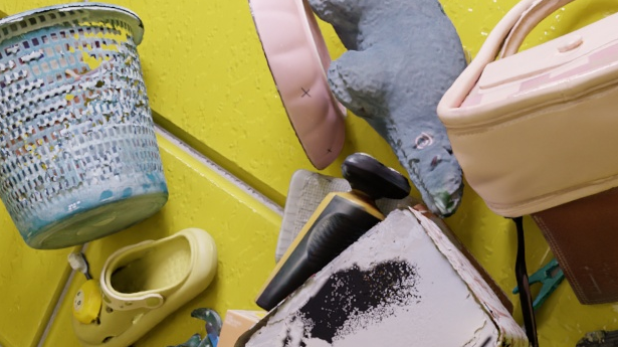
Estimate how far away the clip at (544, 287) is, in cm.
75.4
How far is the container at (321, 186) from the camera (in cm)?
80.8
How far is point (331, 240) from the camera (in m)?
0.720
